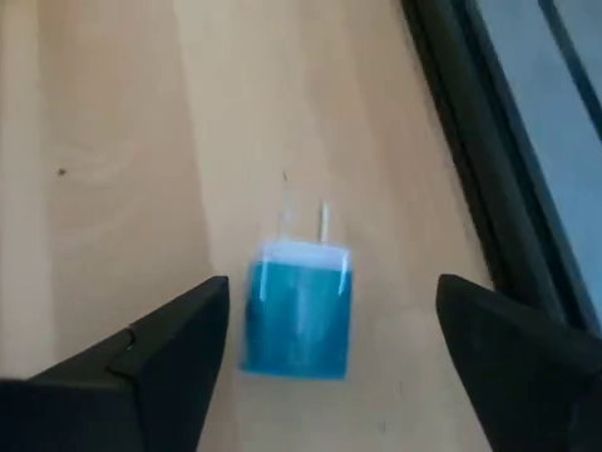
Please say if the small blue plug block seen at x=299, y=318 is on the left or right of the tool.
With respect to the fingers, the small blue plug block seen at x=299, y=318 is located on the left.
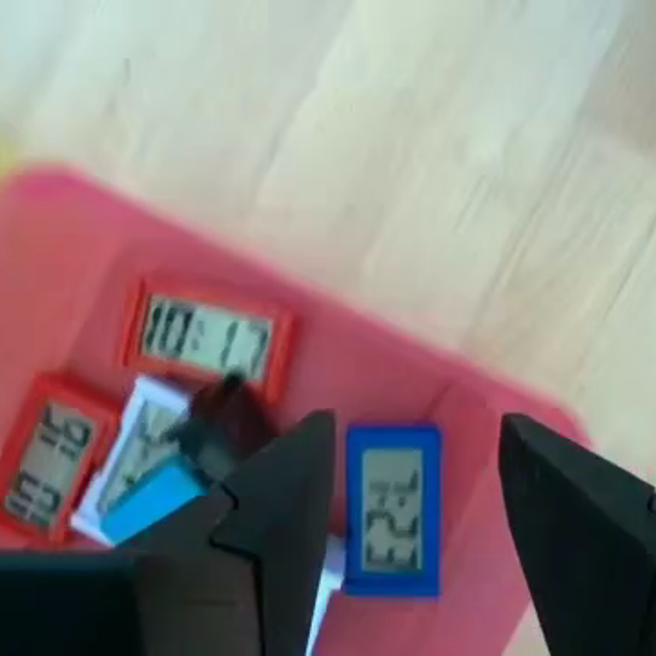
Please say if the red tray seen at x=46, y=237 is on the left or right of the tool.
With respect to the fingers, the red tray seen at x=46, y=237 is located on the left.
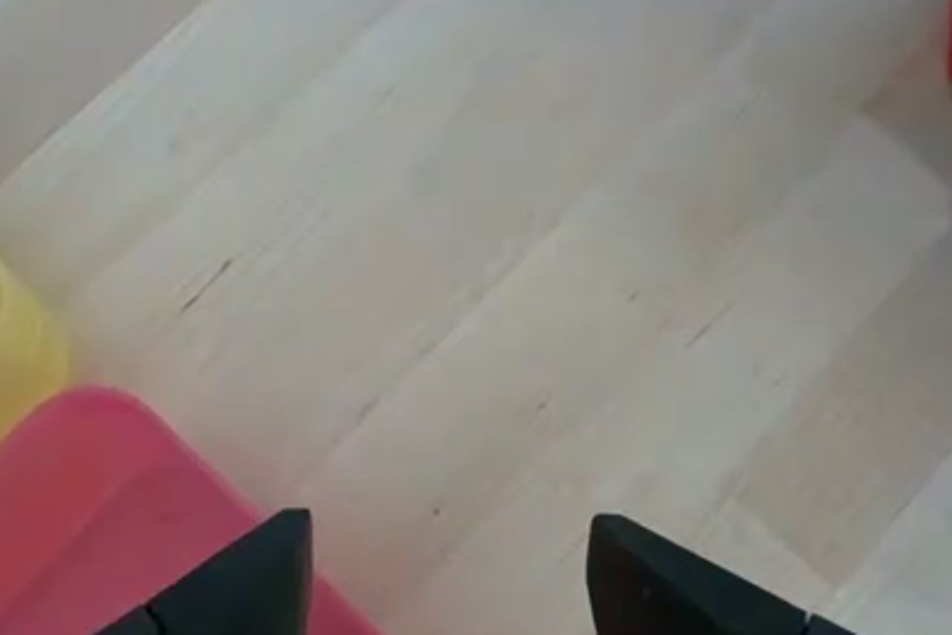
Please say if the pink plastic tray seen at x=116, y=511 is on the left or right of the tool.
With respect to the fingers, the pink plastic tray seen at x=116, y=511 is located on the left.
